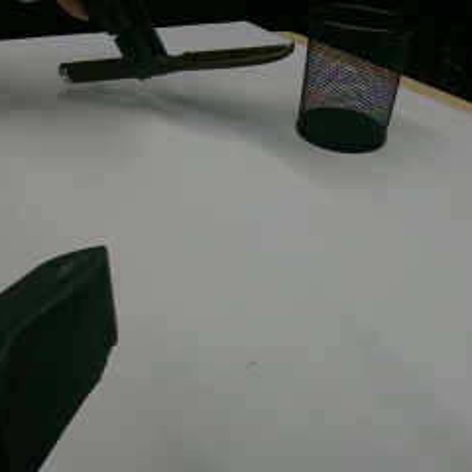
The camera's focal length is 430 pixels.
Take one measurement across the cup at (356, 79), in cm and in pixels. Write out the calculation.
Actual size ~ 7.2 cm
Endpoints: (306, 71), (395, 86)
Size in pixels = sqrt((395 - 306)**2 + (86 - 71)**2) = 90 px
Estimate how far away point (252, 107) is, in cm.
41.9
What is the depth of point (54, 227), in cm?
25.3
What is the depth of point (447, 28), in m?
1.790
